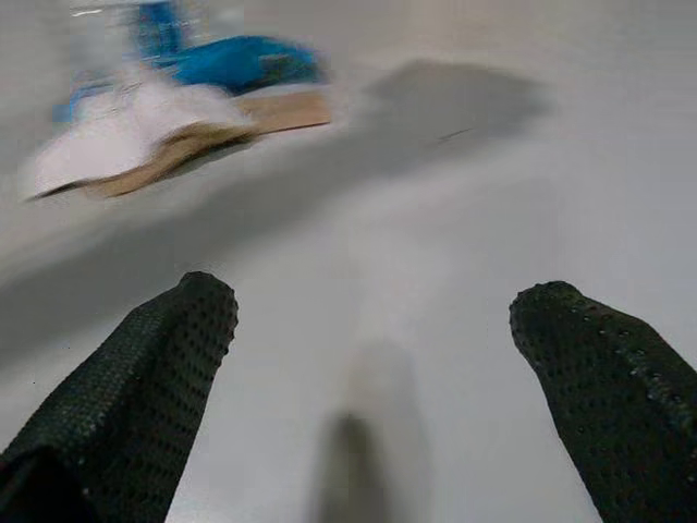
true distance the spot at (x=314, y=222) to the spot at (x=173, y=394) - 6.6in
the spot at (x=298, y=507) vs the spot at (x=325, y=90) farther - The spot at (x=325, y=90)
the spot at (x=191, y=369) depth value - 3.2in
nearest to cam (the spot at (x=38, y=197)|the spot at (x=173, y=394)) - The spot at (x=173, y=394)
